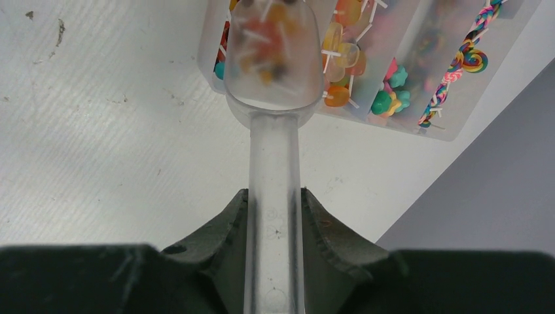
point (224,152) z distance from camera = 10.8 in
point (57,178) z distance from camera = 8.8 in
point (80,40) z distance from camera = 7.4 in
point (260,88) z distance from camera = 6.0 in
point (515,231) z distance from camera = 16.0 in
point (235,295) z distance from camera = 3.2 in
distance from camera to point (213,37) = 7.8 in
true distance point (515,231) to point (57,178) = 22.1 in
